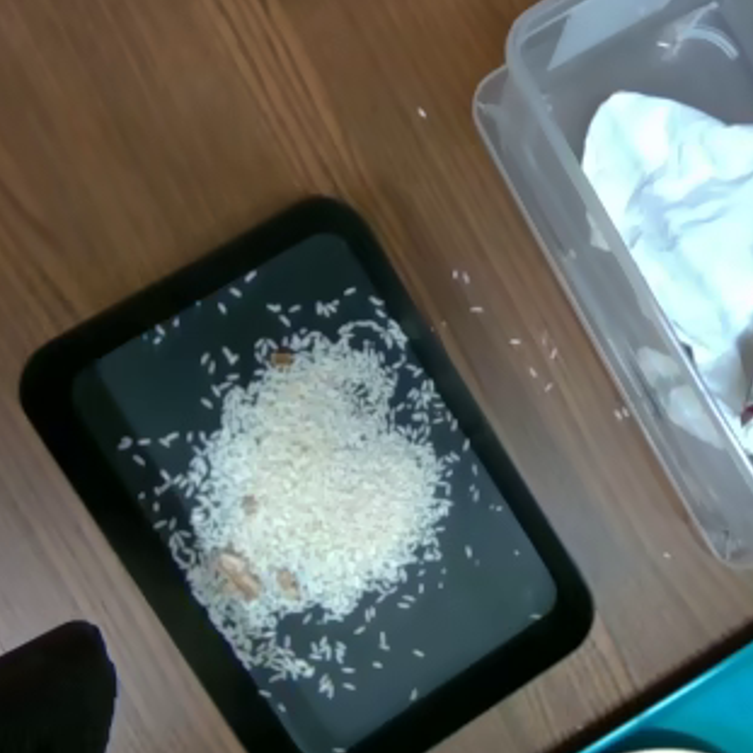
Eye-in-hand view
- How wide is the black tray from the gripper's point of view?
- Approximately 20.1 cm
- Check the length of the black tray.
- Approximately 28.9 cm
